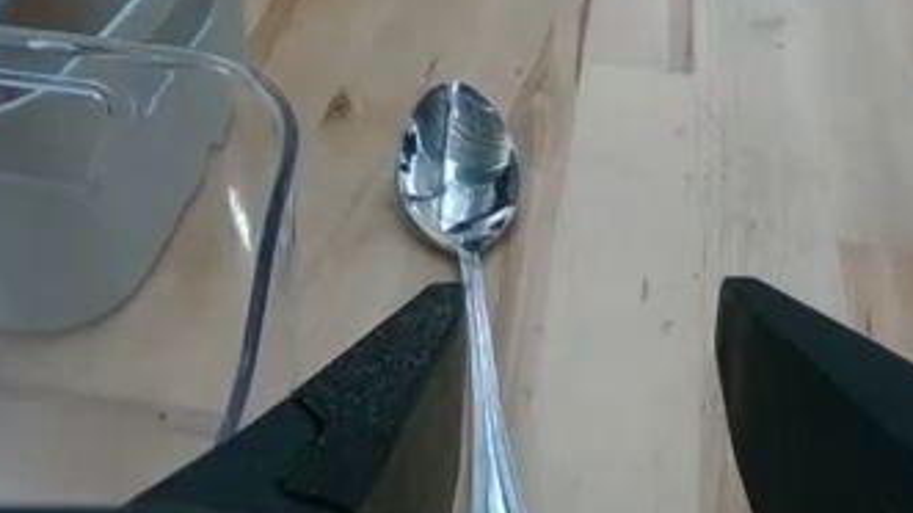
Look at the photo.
Operator: How far to go forward till I'm level with the spoon seen at x=456, y=180?
Robot: ~15.7cm
Operator: Lateral offset direction of the spoon seen at x=456, y=180 relative to the TCP: left or right?
Robot: left
